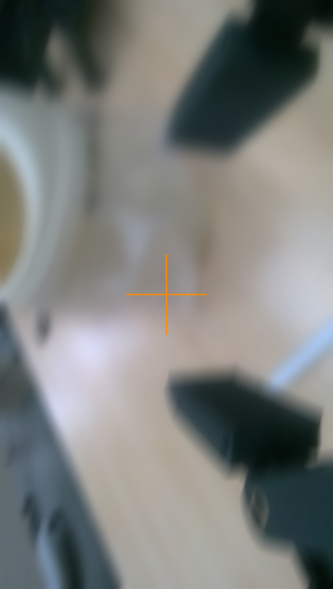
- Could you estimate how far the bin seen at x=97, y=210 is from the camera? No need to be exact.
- 17 centimeters
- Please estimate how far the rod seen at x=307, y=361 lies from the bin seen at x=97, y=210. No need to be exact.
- 17 centimeters
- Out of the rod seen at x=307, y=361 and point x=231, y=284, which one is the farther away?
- point x=231, y=284
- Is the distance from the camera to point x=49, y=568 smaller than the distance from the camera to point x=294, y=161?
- no
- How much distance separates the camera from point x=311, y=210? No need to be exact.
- 21 centimeters
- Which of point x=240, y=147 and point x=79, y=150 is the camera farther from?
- point x=240, y=147
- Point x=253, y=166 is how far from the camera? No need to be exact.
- 23 centimeters
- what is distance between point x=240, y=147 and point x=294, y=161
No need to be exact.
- 5 centimeters
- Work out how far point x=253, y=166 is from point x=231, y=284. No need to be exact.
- 9 centimeters
